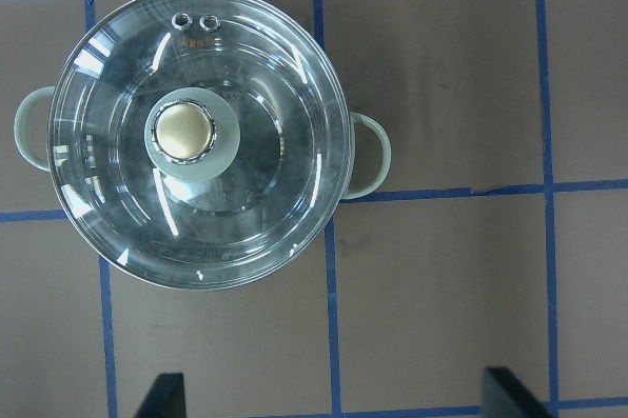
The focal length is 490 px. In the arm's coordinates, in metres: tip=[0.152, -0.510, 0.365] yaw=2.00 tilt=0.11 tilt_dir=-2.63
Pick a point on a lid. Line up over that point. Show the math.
Lid: pixel (202, 137)
Spot straight below the gripper: (309, 260)
Error right in the picture ≈ -0.074 m
Error up in the picture ≈ 0.104 m
Picture right, in the arm's axes = (cos(yaw), sin(yaw)) = (cos(2.00), sin(2.00)) = (-0.416, 0.909)
Picture up, in the arm's axes = (-sin(yaw), cos(yaw)) = (-0.909, -0.416)
Move = error right × picture right + error up × picture up = -0.074 × (-0.416, 0.909) + 0.104 × (-0.909, -0.416) = (-0.064, -0.111) m
New position = tip + move = (0.152, -0.510) + (-0.064, -0.111) = (0.088, -0.621) m
Length of the move = √((-0.064)² + (-0.111)²) = 0.128 m
Already lined up (within 0.02 m)? 0.128 ≥ 0.02, so no
